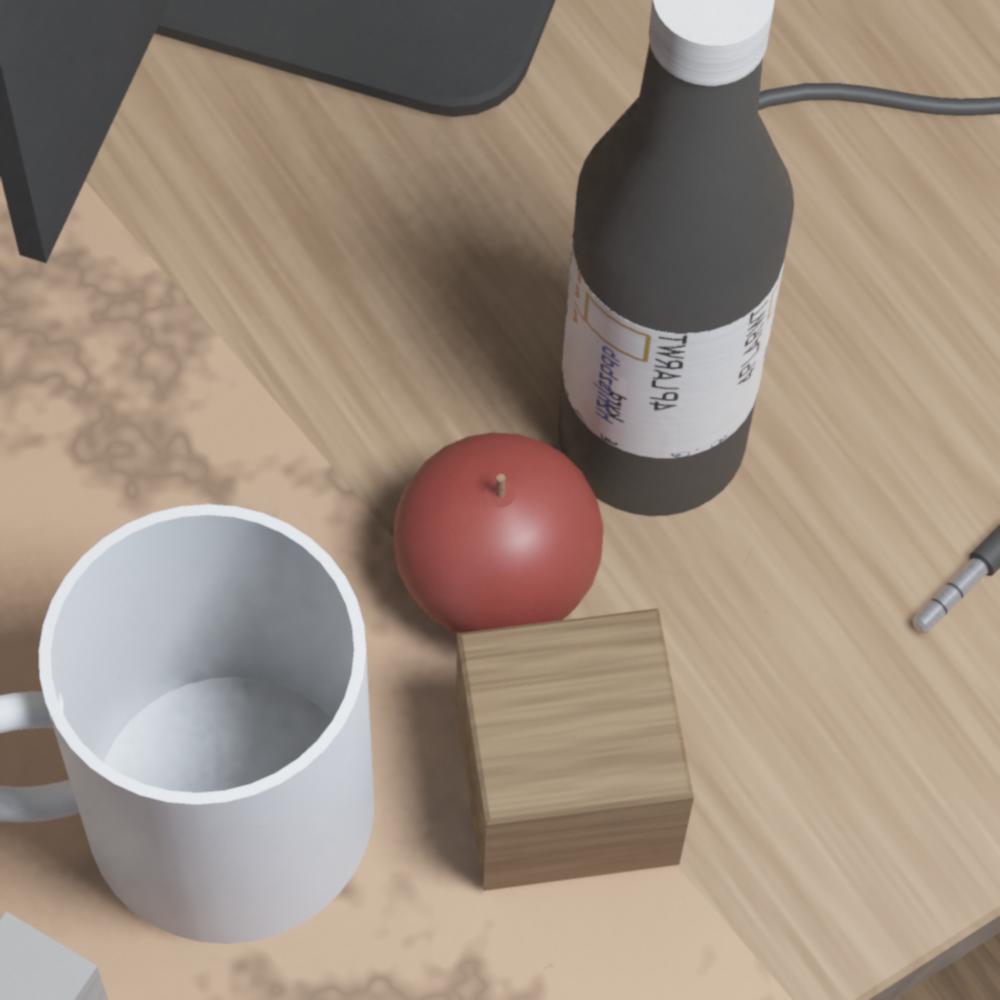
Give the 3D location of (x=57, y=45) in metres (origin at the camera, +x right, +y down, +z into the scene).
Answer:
(-0.114, -0.118, 0.766)

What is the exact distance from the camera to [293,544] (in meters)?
0.792

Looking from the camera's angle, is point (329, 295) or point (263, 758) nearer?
point (263, 758)

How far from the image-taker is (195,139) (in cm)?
98.3

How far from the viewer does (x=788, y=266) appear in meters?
0.966

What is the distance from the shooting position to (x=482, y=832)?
836 millimetres

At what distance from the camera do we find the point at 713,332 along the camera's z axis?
0.823 meters

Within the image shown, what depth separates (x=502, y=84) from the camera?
984mm

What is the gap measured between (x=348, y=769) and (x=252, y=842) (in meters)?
0.032

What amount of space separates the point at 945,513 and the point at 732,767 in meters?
0.110

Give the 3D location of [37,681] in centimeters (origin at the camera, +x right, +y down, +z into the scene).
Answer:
(-14.0, 5.5, 89.4)

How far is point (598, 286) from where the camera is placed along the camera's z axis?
0.820 m

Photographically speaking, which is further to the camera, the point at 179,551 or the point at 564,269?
the point at 564,269

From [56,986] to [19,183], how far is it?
22.2 centimetres

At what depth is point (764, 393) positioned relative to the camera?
3.099 ft

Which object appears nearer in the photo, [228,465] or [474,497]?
[474,497]

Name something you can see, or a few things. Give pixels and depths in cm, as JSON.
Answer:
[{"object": "plug", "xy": [962, 582], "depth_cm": 90.7}]
